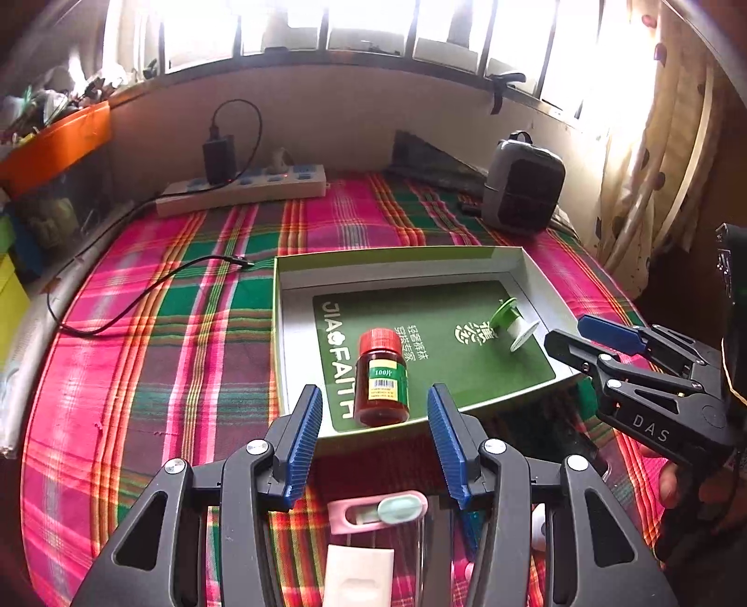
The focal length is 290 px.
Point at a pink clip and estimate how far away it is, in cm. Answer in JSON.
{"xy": [338, 509], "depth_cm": 11.8}
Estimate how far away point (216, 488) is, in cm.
6.2
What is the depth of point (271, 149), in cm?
39.9
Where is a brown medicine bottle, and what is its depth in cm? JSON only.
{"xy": [379, 403], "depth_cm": 14.7}
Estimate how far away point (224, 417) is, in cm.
16.0
